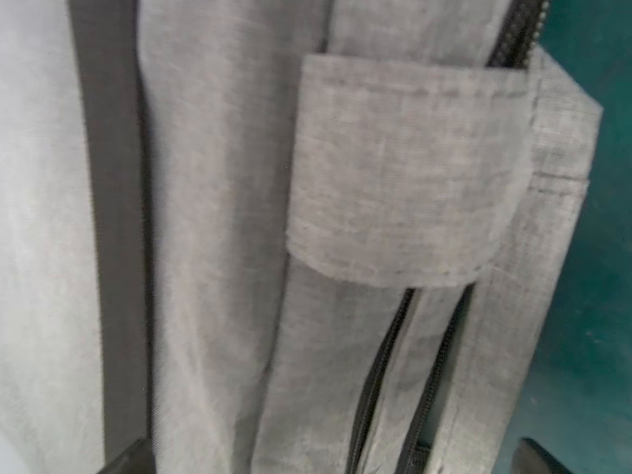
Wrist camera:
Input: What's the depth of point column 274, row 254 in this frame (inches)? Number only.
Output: 3.6
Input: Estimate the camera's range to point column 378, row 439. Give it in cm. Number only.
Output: 10.2
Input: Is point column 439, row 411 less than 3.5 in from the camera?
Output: No.
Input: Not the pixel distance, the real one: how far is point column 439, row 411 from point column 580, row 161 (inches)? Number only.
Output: 3.1
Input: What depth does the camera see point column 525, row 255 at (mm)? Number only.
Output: 94
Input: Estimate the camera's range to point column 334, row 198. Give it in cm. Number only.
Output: 7.7
